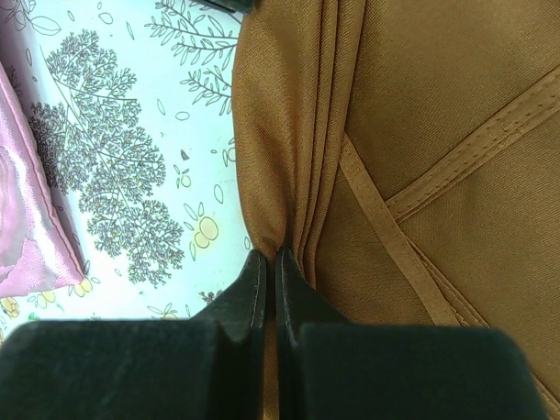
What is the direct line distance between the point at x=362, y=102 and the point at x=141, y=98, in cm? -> The Euclidean distance from the point at x=362, y=102 to the point at x=141, y=98 measures 10.2 cm.
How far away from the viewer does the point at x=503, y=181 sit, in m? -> The point at x=503, y=181 sits 0.120 m from the camera.
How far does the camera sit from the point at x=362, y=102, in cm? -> Seen from the camera, the point at x=362, y=102 lies at a depth of 13.0 cm.
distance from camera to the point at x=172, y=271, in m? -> Along the camera's viewing axis, the point at x=172, y=271 is 0.183 m out.
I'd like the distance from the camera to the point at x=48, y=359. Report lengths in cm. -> The estimated depth of the point at x=48, y=359 from the camera is 3.1 cm.
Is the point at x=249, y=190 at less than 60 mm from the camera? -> no
